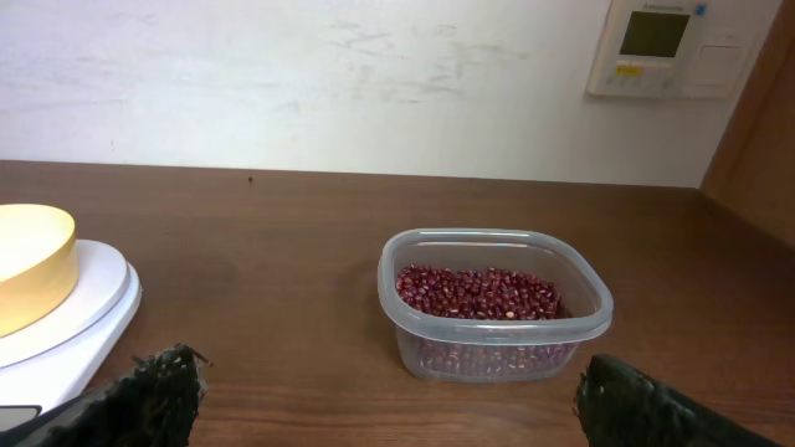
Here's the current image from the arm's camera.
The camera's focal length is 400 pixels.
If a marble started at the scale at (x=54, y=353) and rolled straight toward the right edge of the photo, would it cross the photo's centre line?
yes
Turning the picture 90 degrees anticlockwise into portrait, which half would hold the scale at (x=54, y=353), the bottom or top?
bottom
